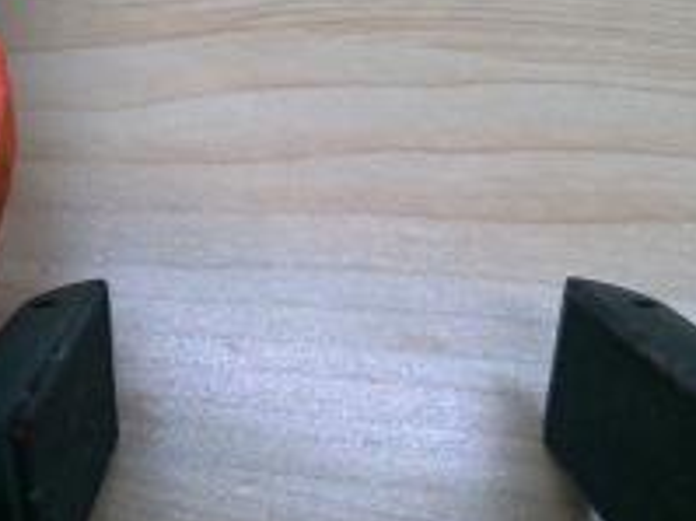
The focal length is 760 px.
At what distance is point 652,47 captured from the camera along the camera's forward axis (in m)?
0.154

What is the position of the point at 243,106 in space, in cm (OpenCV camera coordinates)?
(-2.0, -2.8, 14.2)

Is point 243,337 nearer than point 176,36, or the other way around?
point 243,337

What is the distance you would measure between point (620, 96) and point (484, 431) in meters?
0.071

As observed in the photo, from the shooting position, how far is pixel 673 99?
148 millimetres

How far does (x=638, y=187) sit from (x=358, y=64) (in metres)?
0.055

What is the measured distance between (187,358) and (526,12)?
0.097 m

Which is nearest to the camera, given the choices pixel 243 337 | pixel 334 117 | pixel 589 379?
pixel 589 379

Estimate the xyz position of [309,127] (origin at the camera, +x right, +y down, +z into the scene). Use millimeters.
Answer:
(-7, -24, 140)

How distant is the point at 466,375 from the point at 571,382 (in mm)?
27

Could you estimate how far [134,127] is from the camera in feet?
0.452

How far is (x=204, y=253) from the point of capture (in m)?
0.126

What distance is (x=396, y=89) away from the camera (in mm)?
146

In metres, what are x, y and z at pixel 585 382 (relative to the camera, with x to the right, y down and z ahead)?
(0.027, 0.014, 0.091)

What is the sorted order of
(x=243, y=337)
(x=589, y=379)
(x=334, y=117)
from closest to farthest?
(x=589, y=379) → (x=243, y=337) → (x=334, y=117)

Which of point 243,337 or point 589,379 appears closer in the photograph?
point 589,379

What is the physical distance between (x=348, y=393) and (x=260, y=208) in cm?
3.6

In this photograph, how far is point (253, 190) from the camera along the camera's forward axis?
0.133 metres

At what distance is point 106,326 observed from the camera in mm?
91

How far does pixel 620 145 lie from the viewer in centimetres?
14.3

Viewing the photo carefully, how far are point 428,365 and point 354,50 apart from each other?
2.58 inches

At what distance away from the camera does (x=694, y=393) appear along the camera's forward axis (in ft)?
0.238
